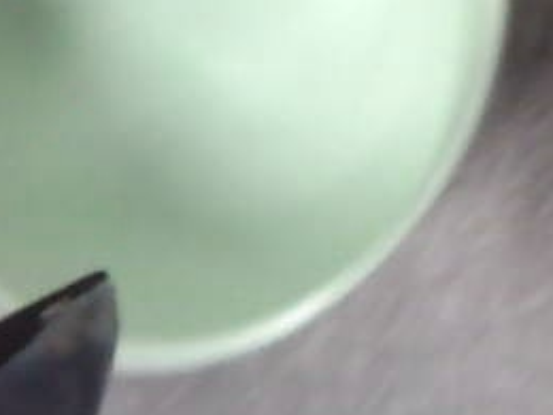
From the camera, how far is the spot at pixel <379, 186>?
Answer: Approx. 200 millimetres.
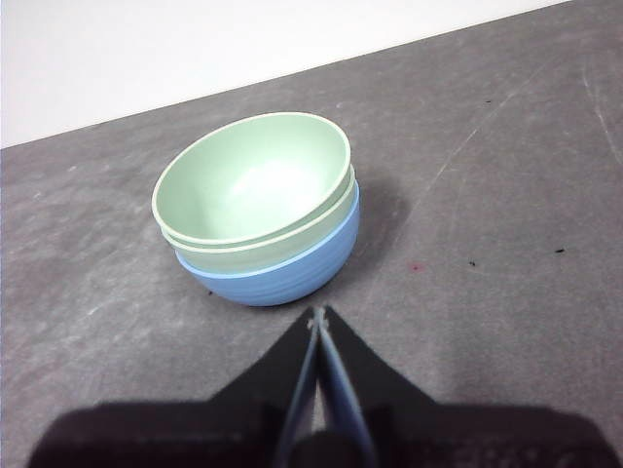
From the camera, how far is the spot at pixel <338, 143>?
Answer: Approx. 296 millimetres.
